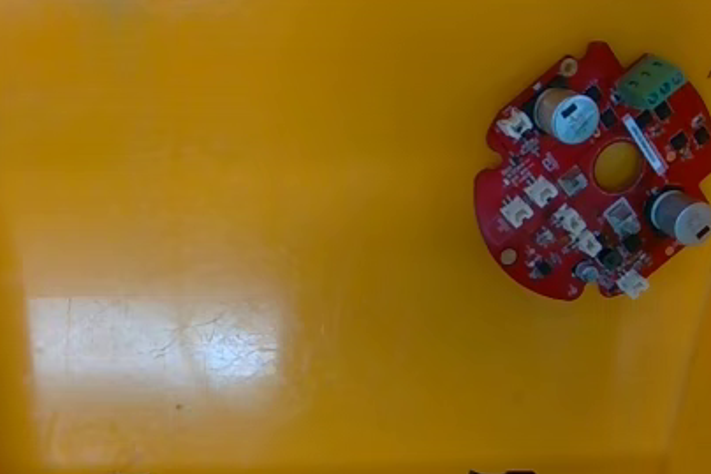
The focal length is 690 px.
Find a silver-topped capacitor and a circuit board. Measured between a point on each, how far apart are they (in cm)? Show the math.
Silver-topped capacitor: at (680, 215), depth ≈ 23.6 cm
Circuit board: at (548, 215), depth ≈ 24.3 cm
Offset in the image plane ≈ 4.4 cm
Depth offset = 24.3 − 23.6 = 0.7 cm
Straight-line distance = √(offset in the image plane² + depth offset²) = √(4.4² + 0.7²) = 4.5 cm
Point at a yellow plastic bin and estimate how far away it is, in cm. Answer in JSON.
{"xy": [201, 103], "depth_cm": 23.8}
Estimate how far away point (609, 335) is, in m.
0.282
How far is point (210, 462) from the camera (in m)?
0.304
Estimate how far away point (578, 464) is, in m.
0.310
